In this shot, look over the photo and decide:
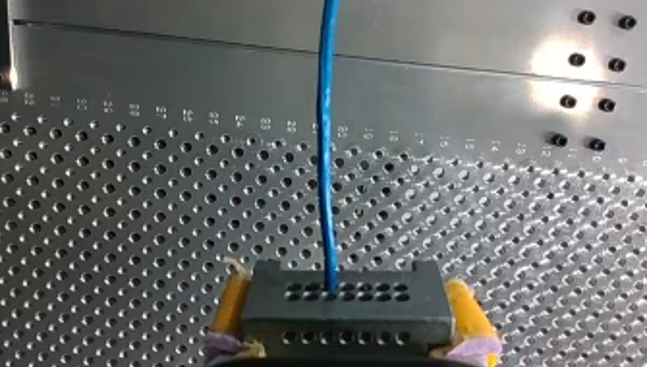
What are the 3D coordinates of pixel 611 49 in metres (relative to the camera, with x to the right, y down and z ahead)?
(0.212, -0.099, 0.429)

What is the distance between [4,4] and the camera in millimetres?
431

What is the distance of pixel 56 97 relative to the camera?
0.452 metres

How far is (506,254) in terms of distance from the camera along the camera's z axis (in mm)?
474

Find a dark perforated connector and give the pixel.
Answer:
(348, 304)

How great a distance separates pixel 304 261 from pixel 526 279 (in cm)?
18.6

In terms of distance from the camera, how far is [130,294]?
0.494m

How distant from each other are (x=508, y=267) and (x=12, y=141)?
408mm

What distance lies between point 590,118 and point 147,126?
1.113 ft

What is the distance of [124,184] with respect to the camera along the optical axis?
18.44 inches

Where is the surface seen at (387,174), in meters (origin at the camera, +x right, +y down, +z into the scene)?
(0.051, -0.007, 0.460)

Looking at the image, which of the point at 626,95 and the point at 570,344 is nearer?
the point at 626,95

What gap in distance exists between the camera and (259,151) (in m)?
0.458

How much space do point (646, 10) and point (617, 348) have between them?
0.279m

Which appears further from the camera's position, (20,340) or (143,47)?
(20,340)

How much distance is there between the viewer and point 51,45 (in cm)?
44.2

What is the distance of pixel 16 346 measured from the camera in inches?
20.12

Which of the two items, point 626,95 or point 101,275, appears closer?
point 626,95
